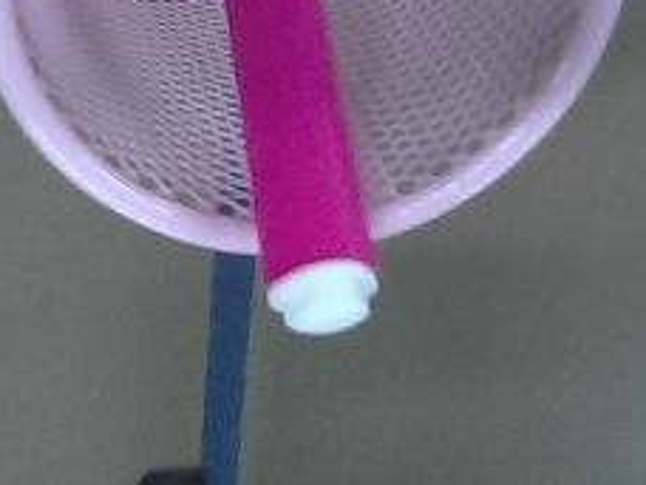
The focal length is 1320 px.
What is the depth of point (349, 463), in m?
0.341
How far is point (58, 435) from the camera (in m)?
0.314
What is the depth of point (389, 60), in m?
0.226
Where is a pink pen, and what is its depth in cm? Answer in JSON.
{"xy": [318, 256], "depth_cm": 15.1}
